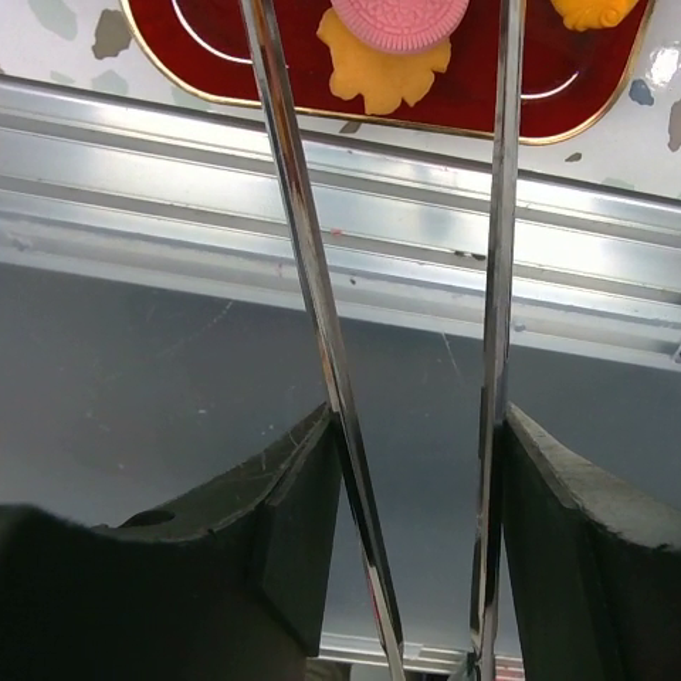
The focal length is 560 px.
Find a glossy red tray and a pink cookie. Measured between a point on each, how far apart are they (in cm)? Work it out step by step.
Glossy red tray: pixel (575, 71), depth ~ 19.6 cm
Pink cookie: pixel (402, 27), depth ~ 16.9 cm
Gap across the image ~ 6.0 cm
Depth gap = 19.6 - 16.9 = 2.7 cm
Total distance = sqrt(gap across the image**2 + depth gap**2) = sqrt(6.0**2 + 2.7**2) = 6.6 cm
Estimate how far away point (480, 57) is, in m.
0.198
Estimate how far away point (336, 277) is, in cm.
26.7
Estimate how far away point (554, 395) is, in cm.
31.3
